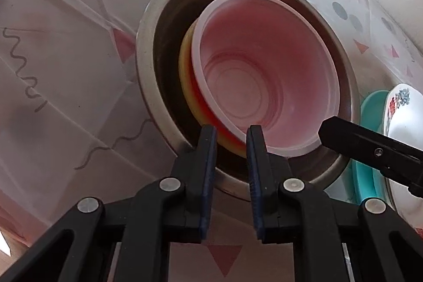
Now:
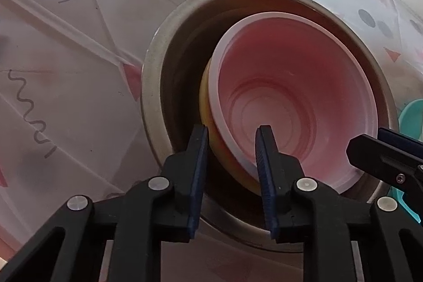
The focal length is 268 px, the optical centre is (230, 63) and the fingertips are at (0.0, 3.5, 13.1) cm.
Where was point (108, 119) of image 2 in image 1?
[96, 78]
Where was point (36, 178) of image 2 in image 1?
[25, 132]
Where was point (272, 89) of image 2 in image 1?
[244, 62]
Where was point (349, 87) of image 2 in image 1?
[317, 69]
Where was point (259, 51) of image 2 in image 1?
[237, 27]
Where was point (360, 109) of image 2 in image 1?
[324, 90]
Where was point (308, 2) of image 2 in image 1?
out of view
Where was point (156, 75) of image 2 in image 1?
[148, 43]
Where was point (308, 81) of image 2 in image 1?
[278, 58]
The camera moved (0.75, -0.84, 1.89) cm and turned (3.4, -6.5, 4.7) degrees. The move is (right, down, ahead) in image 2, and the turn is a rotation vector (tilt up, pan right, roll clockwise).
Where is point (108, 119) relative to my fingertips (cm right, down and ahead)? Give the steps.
In image 1: (96, 78)
Lens distortion: noticeable, but triangulation still works here
With the camera's turn undone = (96, 78) rotated by (-3.4, 6.5, -4.7) degrees = (134, 102)
Shift in x = 134 − 108 = 26 px
Pixels from centre = 134 − 230 = -96 px
Depth = (focal length × move right − pixels from centre × move ahead) ÷ shift = (268 × 0.75 − (-96) × 1.89) ÷ 26 = (201 − (-181.44)) ÷ 26 = 382.44 ÷ 26 = 14.7 cm
Right of the camera ≈ -7.4 cm
Down from the camera ≈ 3.4 cm
From the fingertips = (right, down, depth) − fingertips = (-7.4, 3.4, 14.7) − (0.0, 3.5, 13.1) = (-7.4, -0.1, 1.6) cm
Is that point where the fingertips would close? no
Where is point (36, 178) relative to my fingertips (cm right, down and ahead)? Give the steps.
In image 1: (25, 132)
Lens distortion: too large to triangulate
Depth ≈ 11.6 cm
Right of the camera ≈ -11.4 cm
Down from the camera ≈ 6.8 cm
From the fingertips = (right, down, depth) − fingertips = (-11.4, 6.8, 11.6) − (0.0, 3.5, 13.1) = (-11.4, 3.3, -1.5) cm
Is that point where the fingertips would close? no
